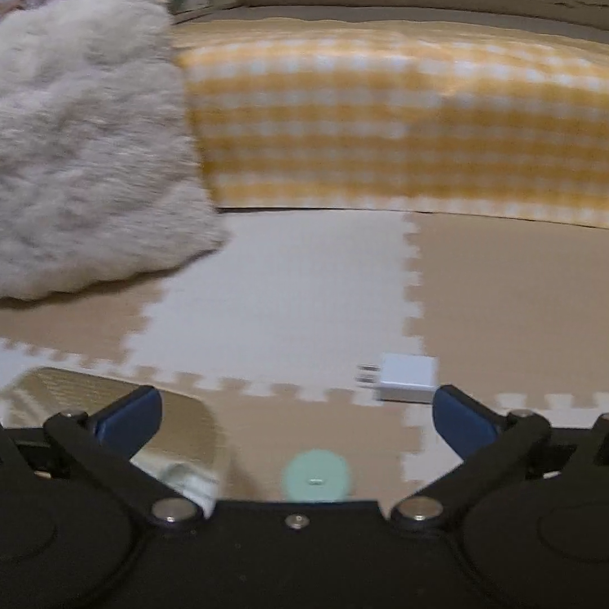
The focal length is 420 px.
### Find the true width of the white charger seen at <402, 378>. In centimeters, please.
I'd estimate 3.9 centimeters.

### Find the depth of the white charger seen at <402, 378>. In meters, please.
Approximately 0.319 meters.

